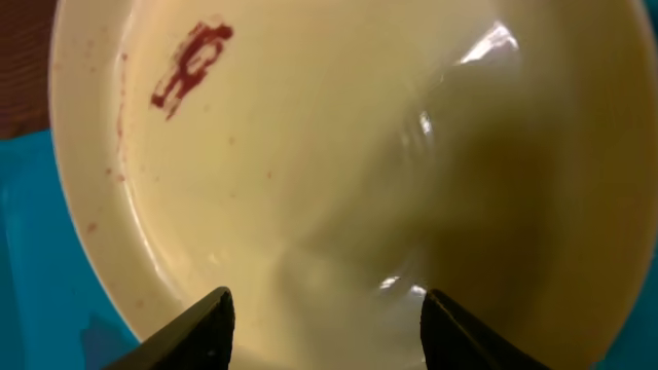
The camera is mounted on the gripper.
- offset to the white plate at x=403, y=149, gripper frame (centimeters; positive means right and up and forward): (2.5, 3.6, 3.1)
